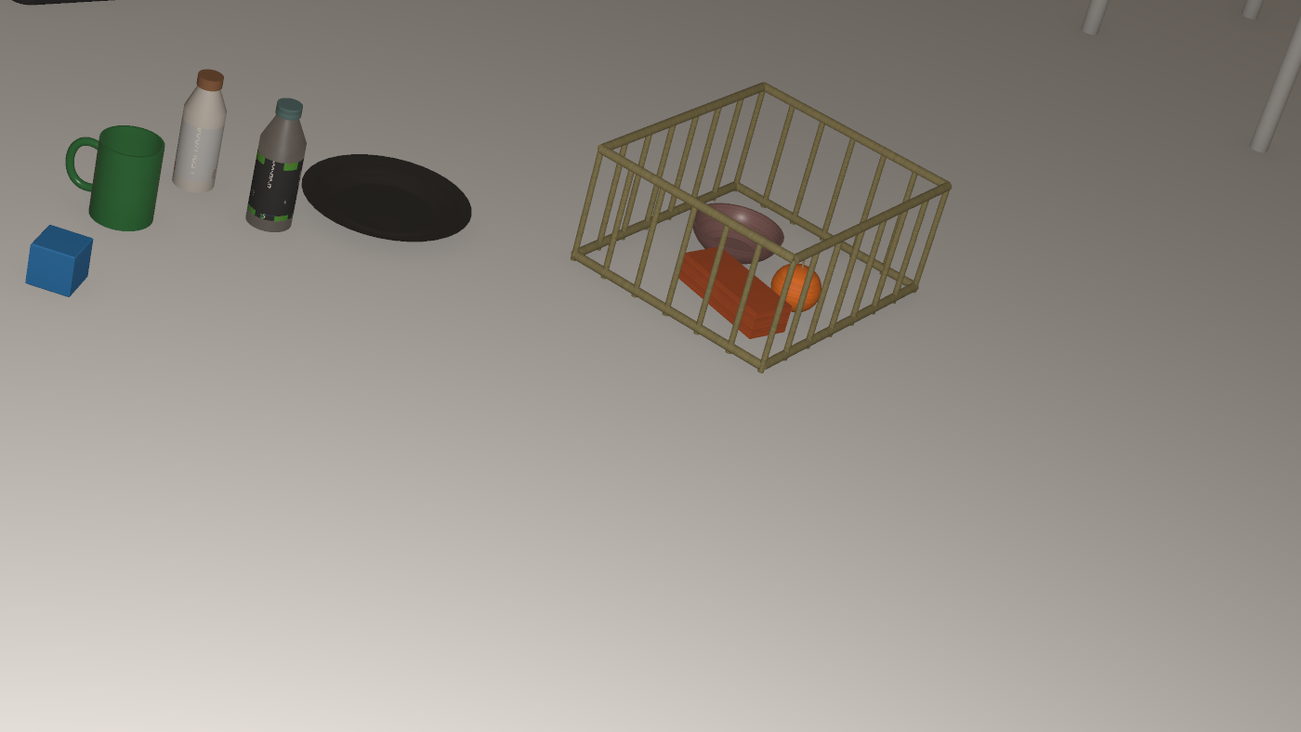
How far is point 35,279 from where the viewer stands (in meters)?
2.960

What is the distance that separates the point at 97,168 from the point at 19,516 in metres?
0.597

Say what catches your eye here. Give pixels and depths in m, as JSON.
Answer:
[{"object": "block", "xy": [59, 260], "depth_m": 2.942}]

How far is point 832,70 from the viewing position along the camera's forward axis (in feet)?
12.966

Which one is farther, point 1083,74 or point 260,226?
point 1083,74

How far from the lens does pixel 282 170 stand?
3.141 meters

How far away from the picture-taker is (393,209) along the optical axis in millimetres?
3290

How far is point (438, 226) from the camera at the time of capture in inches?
128.77

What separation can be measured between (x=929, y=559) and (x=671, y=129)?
2.290ft

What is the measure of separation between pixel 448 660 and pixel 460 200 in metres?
0.882

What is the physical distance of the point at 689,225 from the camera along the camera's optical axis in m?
3.170

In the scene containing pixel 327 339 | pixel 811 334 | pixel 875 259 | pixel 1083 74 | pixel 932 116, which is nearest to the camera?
pixel 327 339

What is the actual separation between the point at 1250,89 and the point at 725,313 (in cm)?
136.4

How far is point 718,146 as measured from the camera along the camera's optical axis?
3.653 m

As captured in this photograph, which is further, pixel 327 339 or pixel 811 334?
pixel 811 334

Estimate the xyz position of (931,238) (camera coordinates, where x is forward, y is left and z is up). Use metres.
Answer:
(3.389, -0.349, 0.158)

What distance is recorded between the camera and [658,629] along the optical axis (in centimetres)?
270.3

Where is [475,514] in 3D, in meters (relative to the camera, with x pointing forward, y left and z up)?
(2.797, 0.179, -0.152)
